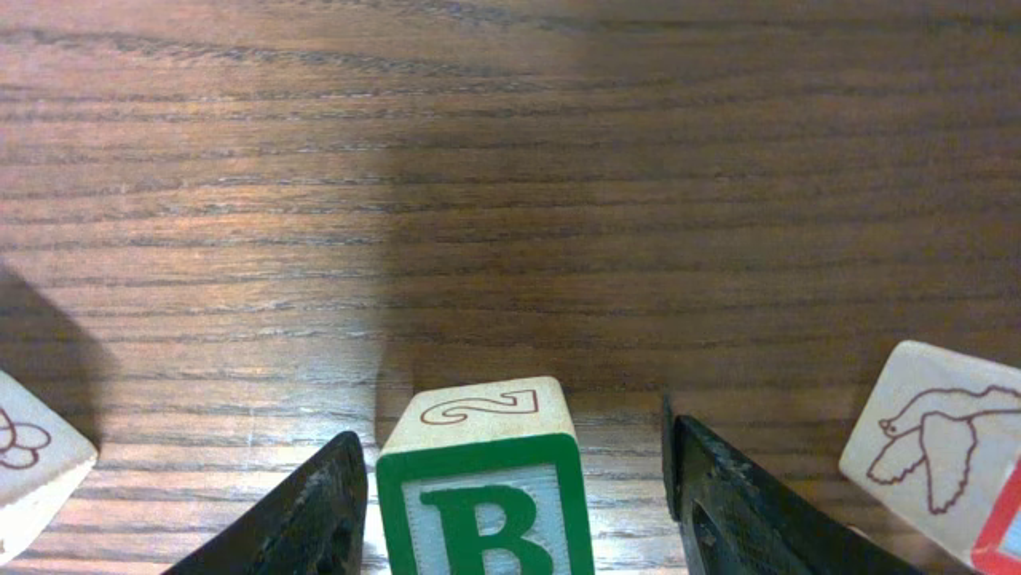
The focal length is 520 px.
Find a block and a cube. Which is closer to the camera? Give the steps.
Block: pixel (480, 460), depth ≈ 7.6 cm
Cube: pixel (48, 456), depth ≈ 9.9 cm
Comparison: 7.6 < 9.9
Closer to the camera: block
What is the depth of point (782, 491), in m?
0.07
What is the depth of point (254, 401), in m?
0.11
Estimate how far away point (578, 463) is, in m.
0.08
